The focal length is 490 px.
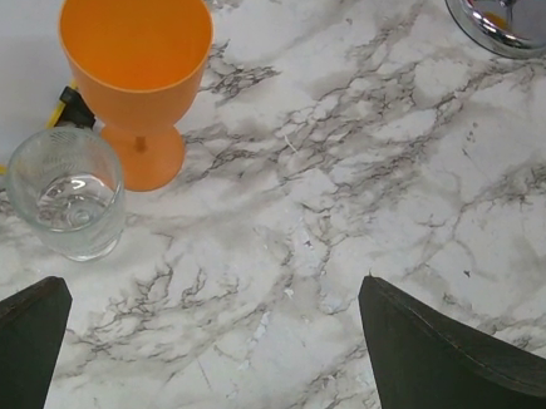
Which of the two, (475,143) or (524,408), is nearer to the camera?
(524,408)

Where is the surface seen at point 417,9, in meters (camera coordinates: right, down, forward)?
(0.155, -0.210, 0.549)

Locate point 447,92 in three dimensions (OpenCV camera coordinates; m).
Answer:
(0.178, -0.115, 0.524)

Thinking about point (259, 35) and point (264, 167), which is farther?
point (259, 35)

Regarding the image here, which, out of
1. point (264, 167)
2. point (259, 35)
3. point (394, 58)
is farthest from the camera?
point (394, 58)

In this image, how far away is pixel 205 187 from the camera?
0.427 meters

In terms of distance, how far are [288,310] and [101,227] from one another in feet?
0.589

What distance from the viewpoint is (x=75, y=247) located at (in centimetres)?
32.4

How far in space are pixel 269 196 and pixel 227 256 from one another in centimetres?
6.7

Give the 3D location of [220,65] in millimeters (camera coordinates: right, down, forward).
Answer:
(-50, -131, 468)

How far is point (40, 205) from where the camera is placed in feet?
1.113

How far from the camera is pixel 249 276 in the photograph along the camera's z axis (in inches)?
16.21

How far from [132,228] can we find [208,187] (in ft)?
0.246

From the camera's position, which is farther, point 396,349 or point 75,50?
point 75,50

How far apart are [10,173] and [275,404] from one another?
25.9 cm

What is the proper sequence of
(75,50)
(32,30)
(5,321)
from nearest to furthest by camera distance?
(5,321) < (75,50) < (32,30)

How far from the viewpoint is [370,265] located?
17.40 inches

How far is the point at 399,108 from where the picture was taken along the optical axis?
1.650 ft

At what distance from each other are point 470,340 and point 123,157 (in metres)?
0.361

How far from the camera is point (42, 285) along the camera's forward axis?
0.130 m

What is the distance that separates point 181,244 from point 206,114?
12.3 centimetres

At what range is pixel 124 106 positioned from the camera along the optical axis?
273mm

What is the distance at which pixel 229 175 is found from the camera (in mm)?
436
